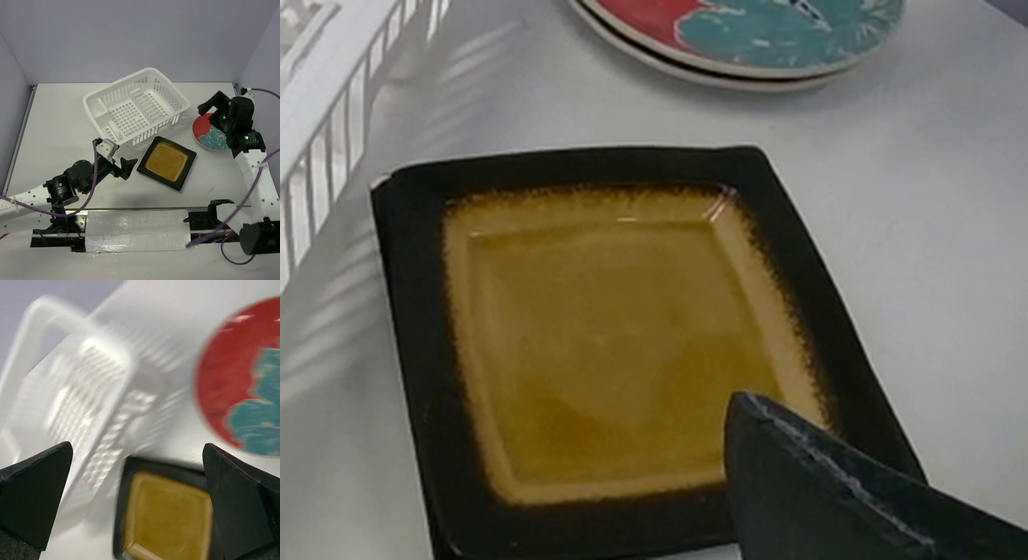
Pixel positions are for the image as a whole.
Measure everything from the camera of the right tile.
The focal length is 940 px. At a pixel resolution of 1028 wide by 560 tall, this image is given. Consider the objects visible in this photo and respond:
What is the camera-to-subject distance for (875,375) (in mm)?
429

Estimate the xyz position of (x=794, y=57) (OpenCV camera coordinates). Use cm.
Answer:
(7.7, -12.6, 55.2)

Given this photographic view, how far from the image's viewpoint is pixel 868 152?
0.56m

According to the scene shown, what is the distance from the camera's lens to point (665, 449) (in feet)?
1.28

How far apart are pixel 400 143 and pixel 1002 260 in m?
0.33

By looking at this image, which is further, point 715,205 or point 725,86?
point 725,86

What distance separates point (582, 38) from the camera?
0.56 m

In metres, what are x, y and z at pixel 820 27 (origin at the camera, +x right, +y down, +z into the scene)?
(0.095, -0.149, 0.575)

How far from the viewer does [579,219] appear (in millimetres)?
451

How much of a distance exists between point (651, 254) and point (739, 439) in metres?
0.31

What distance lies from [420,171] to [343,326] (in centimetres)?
8.2

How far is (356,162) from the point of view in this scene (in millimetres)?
435

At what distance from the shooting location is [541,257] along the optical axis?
0.44 m

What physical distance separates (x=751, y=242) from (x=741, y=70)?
122 mm

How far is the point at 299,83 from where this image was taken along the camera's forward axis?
11.85 inches

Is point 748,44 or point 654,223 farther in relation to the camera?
point 748,44

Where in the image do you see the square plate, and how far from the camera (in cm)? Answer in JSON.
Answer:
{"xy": [608, 336], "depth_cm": 42.0}

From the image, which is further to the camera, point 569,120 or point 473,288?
point 569,120
